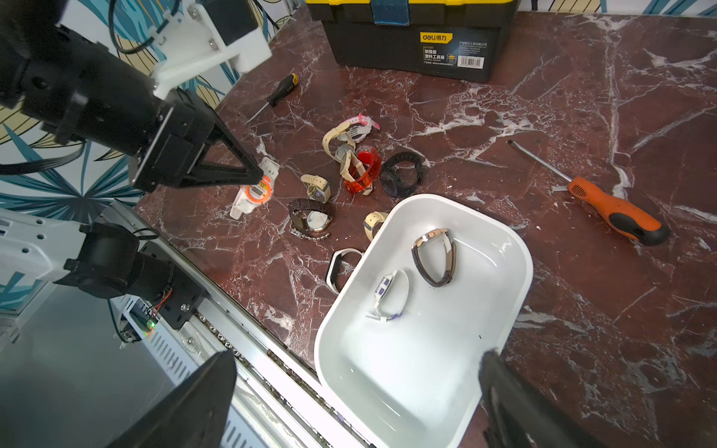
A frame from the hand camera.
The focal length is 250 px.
Would it be wrong to say the gripper is to the left of the brown-strapped watch located at <433, 256> in the wrist camera image?
=> no
Would pushing the small white watch located at <388, 294> toward the gripper mean moving it leftward in the camera's view?
=> yes
